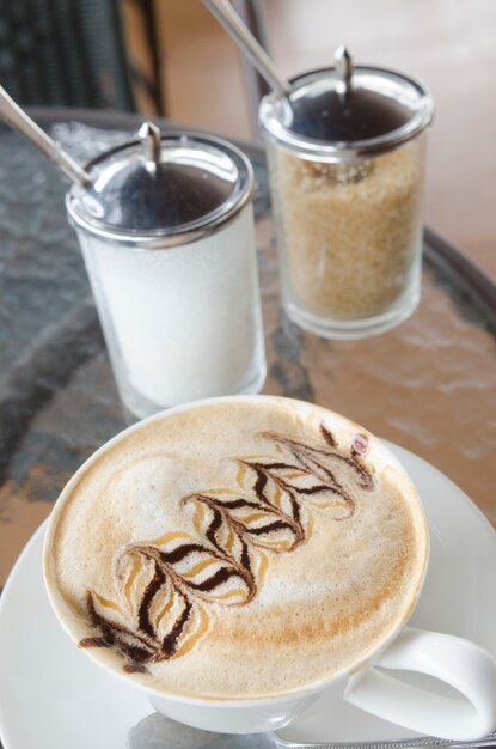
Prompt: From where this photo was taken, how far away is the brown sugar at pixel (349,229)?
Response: 57 cm

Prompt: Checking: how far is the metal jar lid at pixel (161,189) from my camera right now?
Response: 51 cm

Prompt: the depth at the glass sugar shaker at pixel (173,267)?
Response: 52 cm

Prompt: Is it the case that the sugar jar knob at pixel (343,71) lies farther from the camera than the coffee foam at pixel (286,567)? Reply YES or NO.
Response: YES

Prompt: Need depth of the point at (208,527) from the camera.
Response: 46 cm

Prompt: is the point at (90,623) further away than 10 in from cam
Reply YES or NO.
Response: YES

